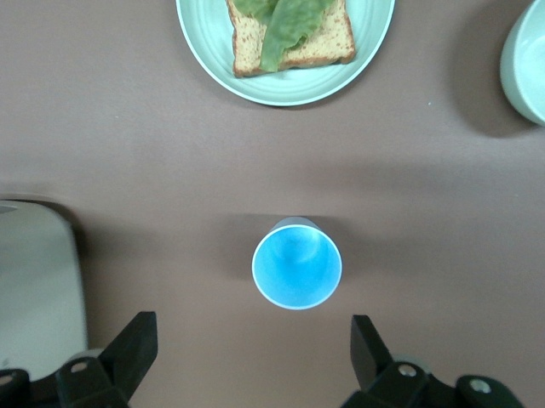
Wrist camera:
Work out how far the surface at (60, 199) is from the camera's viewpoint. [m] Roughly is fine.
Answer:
0.37
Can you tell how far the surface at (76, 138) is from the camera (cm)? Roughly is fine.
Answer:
35
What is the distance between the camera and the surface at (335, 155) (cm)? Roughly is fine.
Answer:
35
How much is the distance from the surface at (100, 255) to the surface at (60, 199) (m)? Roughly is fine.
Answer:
0.08
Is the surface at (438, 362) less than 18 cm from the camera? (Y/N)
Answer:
N.
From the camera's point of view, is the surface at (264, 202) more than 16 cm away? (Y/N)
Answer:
Y.
